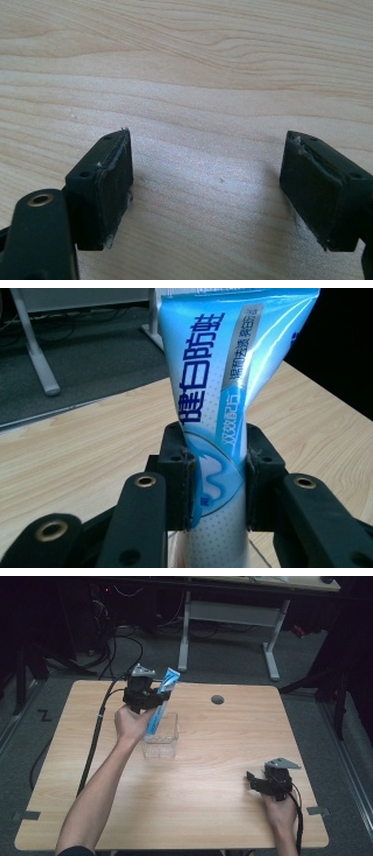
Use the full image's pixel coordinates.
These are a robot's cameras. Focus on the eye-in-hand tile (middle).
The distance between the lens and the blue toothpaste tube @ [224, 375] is 8.1 centimeters.
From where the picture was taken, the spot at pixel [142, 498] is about 6.5 centimeters away.
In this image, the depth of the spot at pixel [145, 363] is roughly 151.5 centimeters.
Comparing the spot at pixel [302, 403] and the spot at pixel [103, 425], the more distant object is the spot at pixel [302, 403].
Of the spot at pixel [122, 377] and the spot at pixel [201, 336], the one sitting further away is the spot at pixel [122, 377].
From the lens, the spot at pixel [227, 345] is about 8.1 centimeters away.
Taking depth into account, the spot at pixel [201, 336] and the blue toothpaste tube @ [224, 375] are 1.5 centimeters apart.
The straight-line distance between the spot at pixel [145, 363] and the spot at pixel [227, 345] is 150.2 centimeters.
